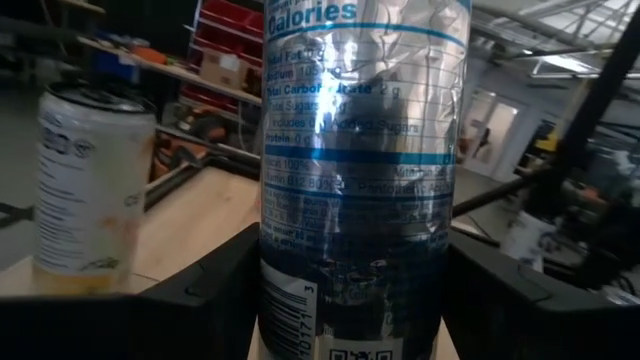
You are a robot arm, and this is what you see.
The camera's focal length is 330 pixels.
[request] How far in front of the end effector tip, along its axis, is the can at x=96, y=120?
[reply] Around 72 mm.
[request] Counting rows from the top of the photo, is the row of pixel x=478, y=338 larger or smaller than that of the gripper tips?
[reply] Larger.
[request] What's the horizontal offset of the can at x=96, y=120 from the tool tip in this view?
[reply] Left 128 mm.
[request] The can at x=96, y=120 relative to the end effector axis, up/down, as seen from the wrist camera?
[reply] Up 29 mm.
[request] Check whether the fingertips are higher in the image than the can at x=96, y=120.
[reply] No.
